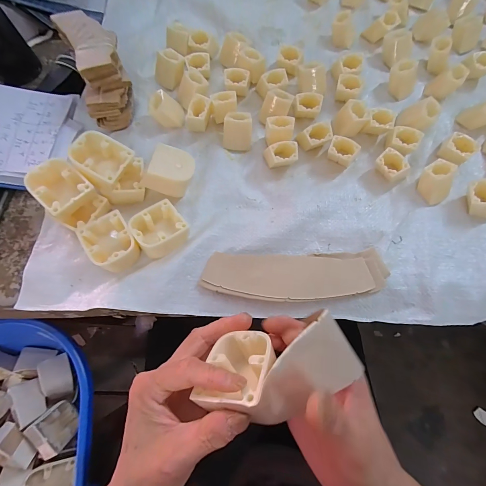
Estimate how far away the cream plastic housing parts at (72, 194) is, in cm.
31.1
